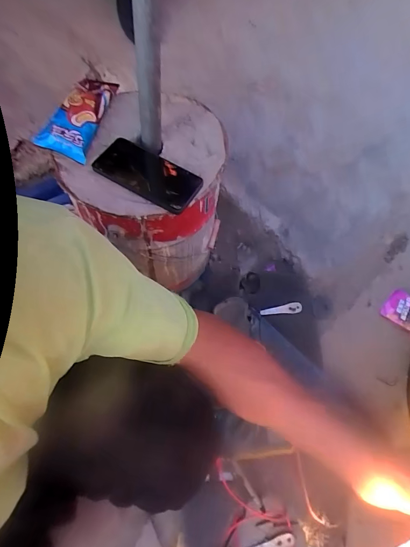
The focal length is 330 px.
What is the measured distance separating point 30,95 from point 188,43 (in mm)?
580

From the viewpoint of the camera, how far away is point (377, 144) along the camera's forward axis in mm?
981

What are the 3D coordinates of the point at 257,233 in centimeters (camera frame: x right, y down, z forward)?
(13.8, -10.3, 86.8)

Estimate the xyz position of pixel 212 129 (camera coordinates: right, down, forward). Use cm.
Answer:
(1.3, -25.7, 59.7)

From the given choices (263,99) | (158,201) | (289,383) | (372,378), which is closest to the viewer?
(289,383)

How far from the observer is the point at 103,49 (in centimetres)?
93.8

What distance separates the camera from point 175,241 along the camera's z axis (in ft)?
1.973

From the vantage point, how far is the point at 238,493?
0.607 metres

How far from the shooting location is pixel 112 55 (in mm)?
933

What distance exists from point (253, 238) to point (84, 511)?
0.721m

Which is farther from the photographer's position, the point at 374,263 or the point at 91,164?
the point at 374,263

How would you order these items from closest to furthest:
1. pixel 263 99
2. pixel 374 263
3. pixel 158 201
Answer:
pixel 158 201
pixel 374 263
pixel 263 99

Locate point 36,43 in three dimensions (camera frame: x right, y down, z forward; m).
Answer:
(-0.462, -0.632, 0.919)

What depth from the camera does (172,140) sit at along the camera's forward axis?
59.6 cm

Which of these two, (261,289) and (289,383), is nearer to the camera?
(289,383)

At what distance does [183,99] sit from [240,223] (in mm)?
339

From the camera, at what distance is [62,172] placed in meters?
0.534

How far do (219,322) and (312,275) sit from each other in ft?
1.589

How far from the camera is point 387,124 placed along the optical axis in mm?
974

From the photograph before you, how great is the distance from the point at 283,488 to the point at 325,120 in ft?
2.961

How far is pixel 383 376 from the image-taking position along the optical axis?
0.759 metres

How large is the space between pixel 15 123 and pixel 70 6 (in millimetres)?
384
